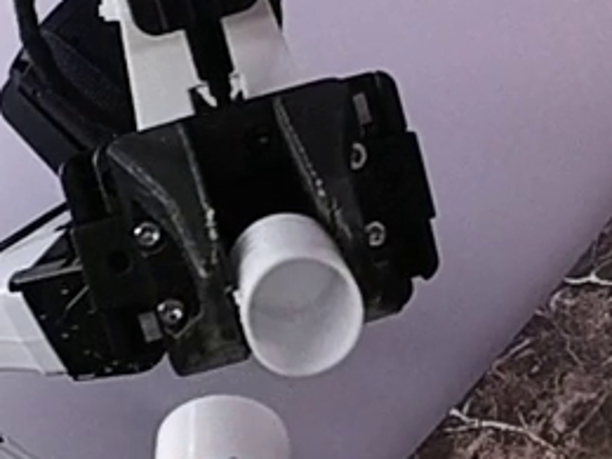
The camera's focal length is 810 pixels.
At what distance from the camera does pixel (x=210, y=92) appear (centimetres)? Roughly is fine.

23 centimetres

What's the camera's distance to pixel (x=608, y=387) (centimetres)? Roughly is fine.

57 centimetres

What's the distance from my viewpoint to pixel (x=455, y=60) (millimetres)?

750 millimetres

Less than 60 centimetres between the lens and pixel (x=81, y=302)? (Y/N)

Y

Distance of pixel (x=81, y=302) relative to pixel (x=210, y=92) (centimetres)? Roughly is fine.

14 centimetres

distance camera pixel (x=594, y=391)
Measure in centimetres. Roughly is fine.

57 centimetres

